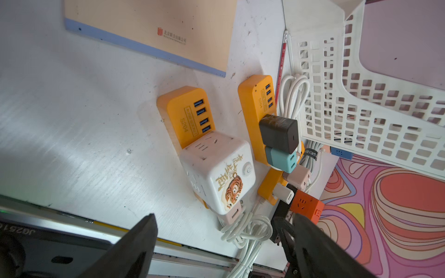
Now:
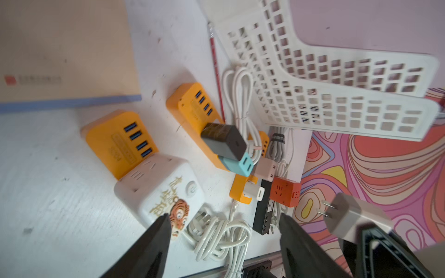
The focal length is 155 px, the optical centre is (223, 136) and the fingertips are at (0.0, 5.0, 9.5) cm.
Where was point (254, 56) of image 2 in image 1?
[316, 68]
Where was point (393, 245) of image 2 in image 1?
out of view
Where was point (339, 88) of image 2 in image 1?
[397, 115]
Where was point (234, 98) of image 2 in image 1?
[288, 101]
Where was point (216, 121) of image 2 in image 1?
[274, 115]
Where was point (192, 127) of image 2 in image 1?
[255, 113]
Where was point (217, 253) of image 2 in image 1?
[239, 239]
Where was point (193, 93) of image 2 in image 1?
[265, 83]
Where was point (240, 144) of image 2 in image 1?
[295, 139]
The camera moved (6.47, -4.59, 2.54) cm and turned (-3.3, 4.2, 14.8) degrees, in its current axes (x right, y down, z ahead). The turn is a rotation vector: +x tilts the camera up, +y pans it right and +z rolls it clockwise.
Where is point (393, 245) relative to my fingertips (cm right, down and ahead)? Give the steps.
Same point in image 1: out of view, so can't triangulate
Depth ≈ 15.5 cm
Right of the camera ≈ 17.0 cm
Down from the camera ≈ 10.2 cm
From the fingertips = (right, down, depth) − fingertips = (17.0, 10.2, 15.5) − (0.0, 5.0, 9.5) = (17.0, 5.2, 6.0) cm
Between the fingers? no
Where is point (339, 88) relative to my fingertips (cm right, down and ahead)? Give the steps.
Same point in image 1: (397, 115)
Lens distortion: small
Corrected for the turn = (397, 115) rotated by (3.3, -4.2, -14.8) degrees = (365, 68)
Parallax in x = 365 − 339 = 26 px
Pixels from centre = 365 − 223 = 142 px
Depth = (focal length × move right − pixels from centre × move ahead) ÷ parallax = (155 × 6.47 − 142 × 2.54) ÷ 26 = (1002.85 − 360.68) ÷ 26 = 642.17 ÷ 26 = 24.7 cm
Right of the camera ≈ 18.5 cm
Down from the camera ≈ -7.2 cm
From the fingertips = (right, down, depth) − fingertips = (18.5, -7.2, 24.7) − (0.0, 5.0, 9.5) = (18.5, -12.2, 15.2) cm
Between the fingers? no
